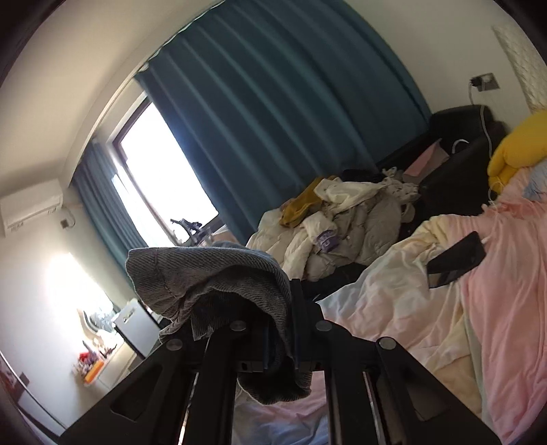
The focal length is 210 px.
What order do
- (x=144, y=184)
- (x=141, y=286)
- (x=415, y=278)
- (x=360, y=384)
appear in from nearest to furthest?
1. (x=360, y=384)
2. (x=141, y=286)
3. (x=415, y=278)
4. (x=144, y=184)

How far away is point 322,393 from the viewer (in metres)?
0.292

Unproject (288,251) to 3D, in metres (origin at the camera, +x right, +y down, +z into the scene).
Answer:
(0.050, 0.104, 1.009)

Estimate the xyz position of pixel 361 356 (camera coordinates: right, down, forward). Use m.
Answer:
(0.030, 0.045, 0.061)

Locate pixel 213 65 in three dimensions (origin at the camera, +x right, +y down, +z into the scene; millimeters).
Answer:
(-440, -1130, 1075)

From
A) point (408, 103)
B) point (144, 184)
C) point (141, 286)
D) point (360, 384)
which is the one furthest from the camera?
point (144, 184)

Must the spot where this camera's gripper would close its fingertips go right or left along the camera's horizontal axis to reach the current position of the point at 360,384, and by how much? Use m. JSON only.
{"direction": "right", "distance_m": 0.023}

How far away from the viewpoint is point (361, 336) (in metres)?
0.350

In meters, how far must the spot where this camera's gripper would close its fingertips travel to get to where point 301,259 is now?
0.820

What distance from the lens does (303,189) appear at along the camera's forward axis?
1.337m

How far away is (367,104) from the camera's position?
1.125 meters

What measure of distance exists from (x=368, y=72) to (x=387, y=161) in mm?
656

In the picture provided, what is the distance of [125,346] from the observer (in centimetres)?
102.3

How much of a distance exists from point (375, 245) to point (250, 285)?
86.0cm

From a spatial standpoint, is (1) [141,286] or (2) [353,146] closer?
(1) [141,286]

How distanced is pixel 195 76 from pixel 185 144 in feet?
1.701

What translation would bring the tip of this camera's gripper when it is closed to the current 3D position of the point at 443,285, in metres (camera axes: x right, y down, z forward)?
(0.329, 0.074, 0.183)

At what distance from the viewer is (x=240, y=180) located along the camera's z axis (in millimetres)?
1340

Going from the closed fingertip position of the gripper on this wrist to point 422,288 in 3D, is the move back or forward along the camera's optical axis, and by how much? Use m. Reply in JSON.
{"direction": "forward", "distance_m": 0.214}

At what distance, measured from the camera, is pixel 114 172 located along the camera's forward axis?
4.650 ft

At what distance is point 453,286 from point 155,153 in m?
1.967

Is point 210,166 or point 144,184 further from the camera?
point 144,184

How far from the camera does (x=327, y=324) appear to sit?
0.075 meters

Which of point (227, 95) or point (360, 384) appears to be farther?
point (227, 95)

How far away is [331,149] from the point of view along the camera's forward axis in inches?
48.86

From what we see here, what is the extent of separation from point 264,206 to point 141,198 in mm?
1161

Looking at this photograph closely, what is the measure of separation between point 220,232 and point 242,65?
1188 millimetres
